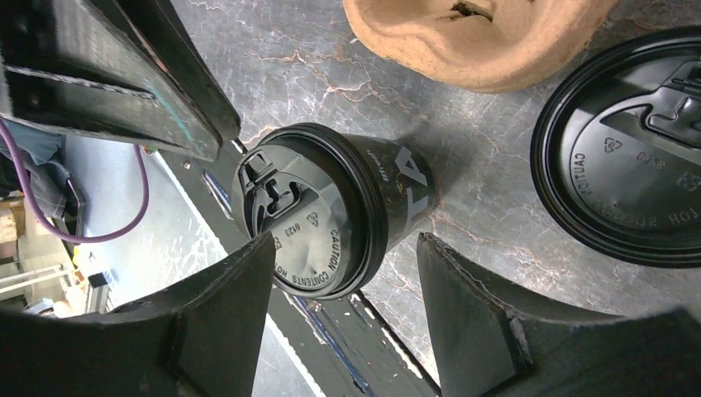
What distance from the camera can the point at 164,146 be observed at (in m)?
0.165

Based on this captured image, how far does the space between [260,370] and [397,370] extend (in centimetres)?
19.3

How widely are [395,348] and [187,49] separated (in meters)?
0.250

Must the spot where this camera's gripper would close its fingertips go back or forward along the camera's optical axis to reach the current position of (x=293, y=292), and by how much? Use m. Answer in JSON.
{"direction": "forward", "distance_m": 0.030}

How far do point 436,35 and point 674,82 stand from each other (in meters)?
0.097

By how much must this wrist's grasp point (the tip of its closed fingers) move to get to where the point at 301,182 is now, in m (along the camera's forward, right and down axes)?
(0.010, -0.020, -0.024)

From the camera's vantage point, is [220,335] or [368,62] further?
[368,62]

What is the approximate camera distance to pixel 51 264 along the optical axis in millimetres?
3851

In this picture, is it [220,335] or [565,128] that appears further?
[565,128]

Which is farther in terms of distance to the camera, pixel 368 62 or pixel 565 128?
pixel 368 62

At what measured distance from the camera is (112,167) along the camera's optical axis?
1.904 ft

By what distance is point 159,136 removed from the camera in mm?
162

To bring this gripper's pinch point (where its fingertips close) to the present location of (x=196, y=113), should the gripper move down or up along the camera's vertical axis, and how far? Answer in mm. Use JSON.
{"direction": "up", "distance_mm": 55}

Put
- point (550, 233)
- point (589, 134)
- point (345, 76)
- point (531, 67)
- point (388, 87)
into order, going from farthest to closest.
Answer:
point (345, 76) → point (388, 87) → point (550, 233) → point (589, 134) → point (531, 67)

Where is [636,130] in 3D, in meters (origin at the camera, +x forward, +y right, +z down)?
(0.152, 0.123, -0.030)

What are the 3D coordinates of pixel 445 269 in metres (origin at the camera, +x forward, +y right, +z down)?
(0.105, 0.028, 0.020)

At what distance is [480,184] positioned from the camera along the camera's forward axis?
22.1 centimetres

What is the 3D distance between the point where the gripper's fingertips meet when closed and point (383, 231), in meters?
0.021

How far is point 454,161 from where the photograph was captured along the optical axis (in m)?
0.229

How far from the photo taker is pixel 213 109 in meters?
0.179

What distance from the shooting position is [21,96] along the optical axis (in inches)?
5.59

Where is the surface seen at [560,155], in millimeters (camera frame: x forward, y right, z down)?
(175, 104, -22)

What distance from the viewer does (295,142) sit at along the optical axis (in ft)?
0.547

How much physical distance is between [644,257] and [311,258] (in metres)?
0.143

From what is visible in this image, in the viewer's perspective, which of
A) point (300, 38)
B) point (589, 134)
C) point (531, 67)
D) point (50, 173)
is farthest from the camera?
point (50, 173)

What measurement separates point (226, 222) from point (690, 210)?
37.3 cm

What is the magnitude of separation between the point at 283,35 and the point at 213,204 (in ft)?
0.671
